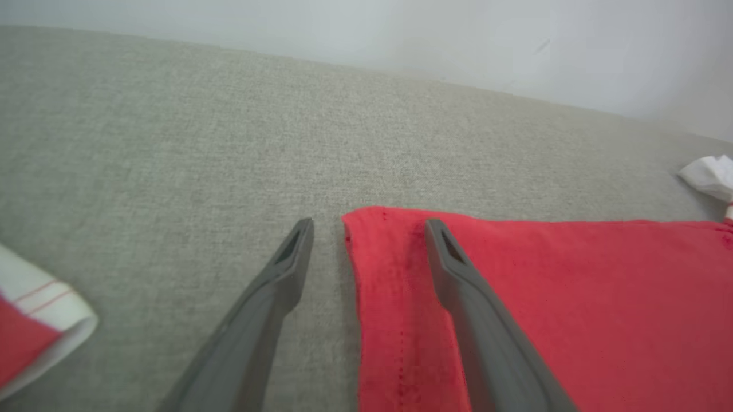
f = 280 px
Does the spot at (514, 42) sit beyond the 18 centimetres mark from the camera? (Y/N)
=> Y.
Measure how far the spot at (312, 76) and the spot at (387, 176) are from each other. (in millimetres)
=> The actual distance between the spot at (312, 76) and the spot at (387, 176) is close to 89 millimetres.
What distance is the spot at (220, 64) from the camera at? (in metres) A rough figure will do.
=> The spot at (220, 64) lies at roughly 0.16 metres from the camera.
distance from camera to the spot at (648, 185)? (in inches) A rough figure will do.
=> The spot at (648, 185) lies at roughly 6 inches from the camera.
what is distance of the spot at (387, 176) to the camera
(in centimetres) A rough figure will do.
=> In camera coordinates, the spot at (387, 176) has a depth of 12 centimetres.
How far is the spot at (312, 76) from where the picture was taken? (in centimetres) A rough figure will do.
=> The camera sees the spot at (312, 76) at a depth of 17 centimetres.
